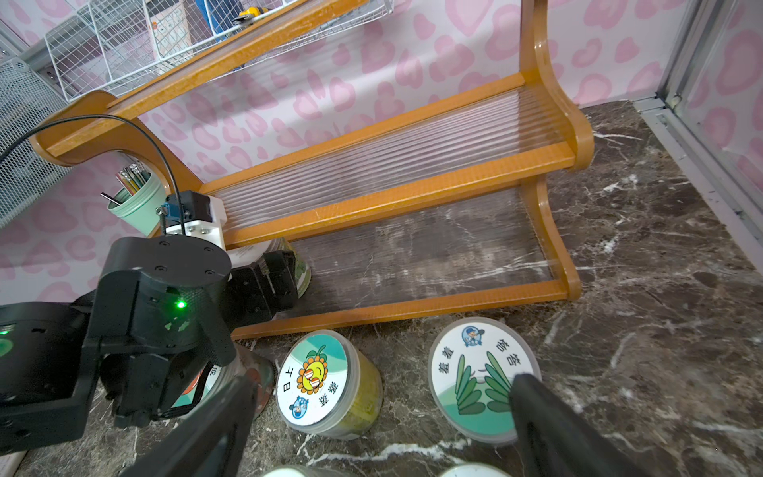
Right now, the sunflower jar seen at (x=326, y=380) is 17.9 centimetres from the gripper tips.
